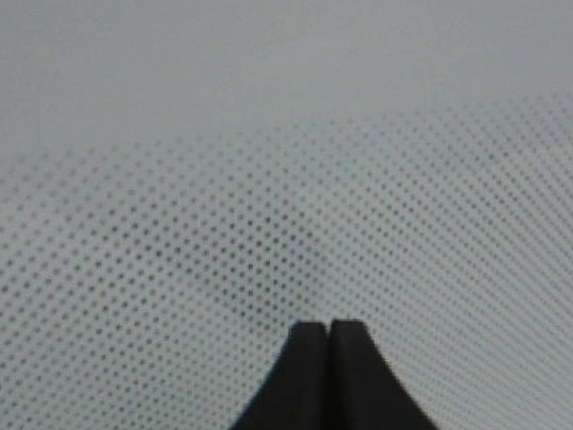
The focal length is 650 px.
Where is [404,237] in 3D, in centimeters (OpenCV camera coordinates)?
(4.1, 0.8, 22.8)

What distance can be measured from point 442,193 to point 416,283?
0.113ft

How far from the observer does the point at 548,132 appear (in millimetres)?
229

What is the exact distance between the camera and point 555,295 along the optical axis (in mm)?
256

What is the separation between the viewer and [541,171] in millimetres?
234

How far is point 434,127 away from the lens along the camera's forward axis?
0.216 m

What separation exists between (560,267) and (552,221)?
2.1 cm

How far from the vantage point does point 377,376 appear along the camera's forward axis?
0.096 meters

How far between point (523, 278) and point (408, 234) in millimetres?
55

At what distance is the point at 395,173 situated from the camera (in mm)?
219

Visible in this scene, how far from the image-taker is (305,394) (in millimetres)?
91

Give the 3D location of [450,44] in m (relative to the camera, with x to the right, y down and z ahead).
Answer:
(0.053, -0.055, 0.206)

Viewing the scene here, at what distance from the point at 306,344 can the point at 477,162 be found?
0.141m

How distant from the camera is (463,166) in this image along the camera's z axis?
8.83 inches

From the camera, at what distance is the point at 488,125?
221 millimetres

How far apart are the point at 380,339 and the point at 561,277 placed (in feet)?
0.258

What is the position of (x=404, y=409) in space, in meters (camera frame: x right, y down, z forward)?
(0.016, 0.026, 0.087)
